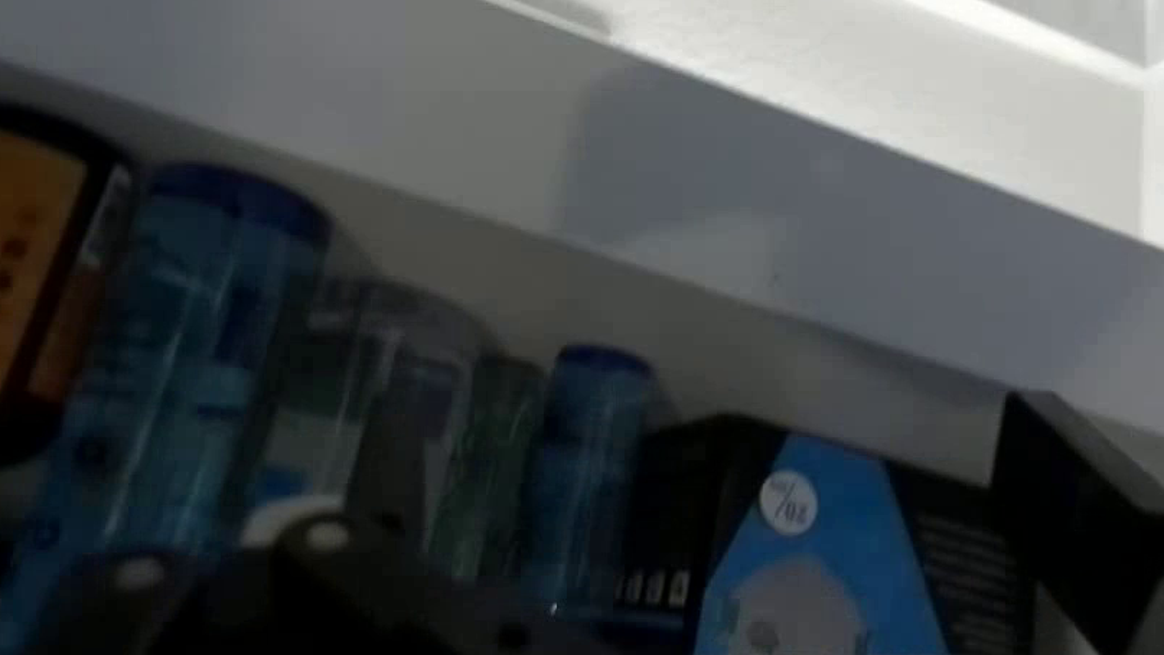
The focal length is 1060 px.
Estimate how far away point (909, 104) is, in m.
0.737
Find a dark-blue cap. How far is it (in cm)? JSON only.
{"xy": [218, 185], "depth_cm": 25.2}
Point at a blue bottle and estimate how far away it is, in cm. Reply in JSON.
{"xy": [603, 387], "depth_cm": 32.6}
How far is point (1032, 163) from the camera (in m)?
0.758
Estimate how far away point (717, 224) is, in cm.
26.9
